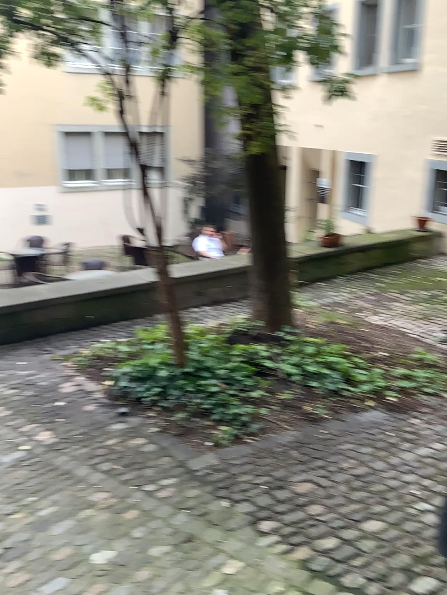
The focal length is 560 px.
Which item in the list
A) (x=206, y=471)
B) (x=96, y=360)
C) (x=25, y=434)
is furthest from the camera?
(x=96, y=360)

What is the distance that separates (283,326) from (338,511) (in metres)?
2.29

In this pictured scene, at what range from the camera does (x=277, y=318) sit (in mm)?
4682

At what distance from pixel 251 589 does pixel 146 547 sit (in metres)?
0.49

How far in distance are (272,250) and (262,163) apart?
2.48 ft

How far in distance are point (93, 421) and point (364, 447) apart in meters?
1.64

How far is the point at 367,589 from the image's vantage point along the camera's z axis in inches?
80.0

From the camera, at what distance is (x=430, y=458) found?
9.90 feet

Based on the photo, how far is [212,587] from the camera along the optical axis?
208 cm

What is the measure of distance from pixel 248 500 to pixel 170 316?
1.59 meters

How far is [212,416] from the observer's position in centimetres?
351

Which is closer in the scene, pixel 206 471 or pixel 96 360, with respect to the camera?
pixel 206 471

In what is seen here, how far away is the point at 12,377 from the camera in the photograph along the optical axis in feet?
14.3

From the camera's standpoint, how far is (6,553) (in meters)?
2.31

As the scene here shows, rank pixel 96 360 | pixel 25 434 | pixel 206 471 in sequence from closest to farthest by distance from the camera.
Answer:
pixel 206 471 < pixel 25 434 < pixel 96 360

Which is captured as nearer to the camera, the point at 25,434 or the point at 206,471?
the point at 206,471

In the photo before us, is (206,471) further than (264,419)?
No

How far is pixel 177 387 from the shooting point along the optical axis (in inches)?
148

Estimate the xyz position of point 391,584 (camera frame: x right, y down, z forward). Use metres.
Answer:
(0.61, 1.04, 2.05)

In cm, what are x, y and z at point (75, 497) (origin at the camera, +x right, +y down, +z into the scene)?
(-70, 95, 269)

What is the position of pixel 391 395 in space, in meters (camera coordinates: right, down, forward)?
(1.14, 0.66, 3.82)

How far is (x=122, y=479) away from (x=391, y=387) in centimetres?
201

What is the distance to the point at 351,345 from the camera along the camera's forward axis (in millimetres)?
4524
